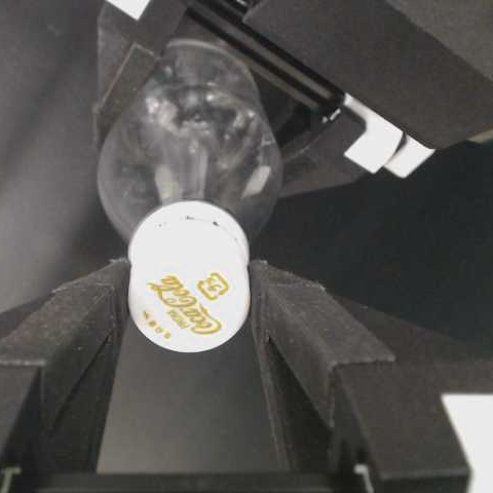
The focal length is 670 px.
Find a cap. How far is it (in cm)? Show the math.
Location: (188, 252)
Edge pixels: (188, 201), (188, 351)
Span in the image = 351 - 201 = 150 px
Real span ≈ 3.8 cm
Depth = focal length * real span / span in the image = 670 * 3.8 / 150 = 17.0 cm
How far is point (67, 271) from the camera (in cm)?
37.4
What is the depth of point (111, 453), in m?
0.436
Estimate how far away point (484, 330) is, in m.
0.400
